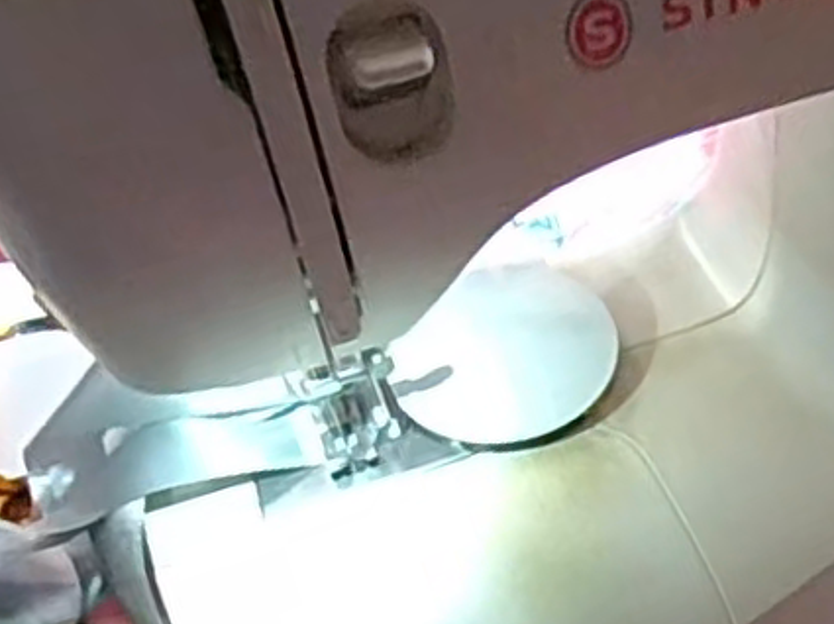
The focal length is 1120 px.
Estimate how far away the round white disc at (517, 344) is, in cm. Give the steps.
Opposite edges: (391, 355), (620, 355)
Actual size ≈ 7.4 cm
Size in pixels = 620 − 391 = 229 px
Depth = focal length × actual size ÷ size in pixels = 1120 × 7.4 ÷ 229 = 36.2 cm
